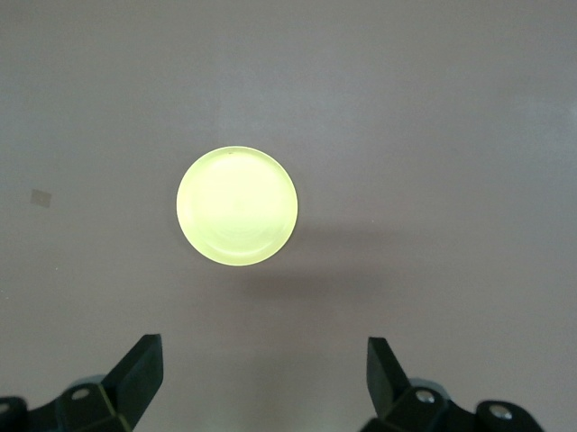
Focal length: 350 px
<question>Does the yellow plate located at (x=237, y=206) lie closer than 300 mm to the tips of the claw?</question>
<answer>no</answer>
